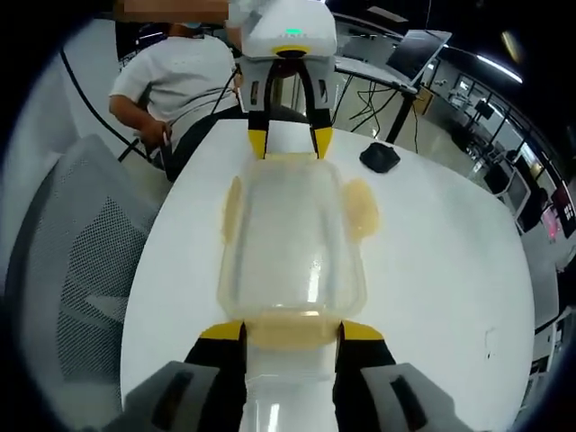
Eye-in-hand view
### Does the surface at (351,148) appear closer to the camera than the surface at (426,260) in this picture?
no

### Say the depth of the surface at (169,112).
527 mm

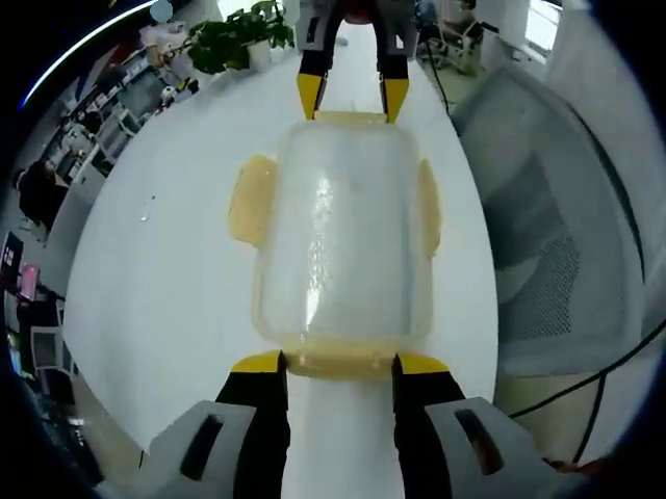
### Does the surface at (462,268) appear closer to the camera than the surface at (464,198) in this picture?
yes

### Say the depth of the surface at (284,66).
517 mm

